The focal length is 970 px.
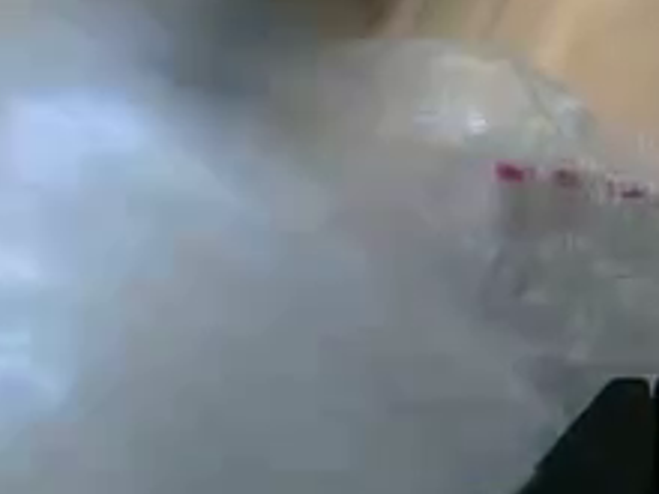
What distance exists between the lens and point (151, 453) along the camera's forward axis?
0.647ft

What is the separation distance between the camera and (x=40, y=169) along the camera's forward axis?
0.22 metres

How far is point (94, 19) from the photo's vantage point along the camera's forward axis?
24.4 cm

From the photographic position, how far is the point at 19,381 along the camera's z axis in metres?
0.20

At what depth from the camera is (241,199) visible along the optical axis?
0.726 ft

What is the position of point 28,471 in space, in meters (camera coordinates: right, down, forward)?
(-0.053, 0.041, 0.196)

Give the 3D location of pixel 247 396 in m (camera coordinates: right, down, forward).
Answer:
(-0.015, 0.030, 0.201)

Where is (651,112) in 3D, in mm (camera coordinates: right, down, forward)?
(90, -38, 262)

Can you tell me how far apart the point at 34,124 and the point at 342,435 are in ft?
0.31

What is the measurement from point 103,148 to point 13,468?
0.225 feet

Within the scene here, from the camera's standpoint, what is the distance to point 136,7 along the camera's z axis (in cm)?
24.9

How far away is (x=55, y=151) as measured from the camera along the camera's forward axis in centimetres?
22.3

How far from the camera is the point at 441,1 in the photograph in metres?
0.27

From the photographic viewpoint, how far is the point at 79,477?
0.20 m
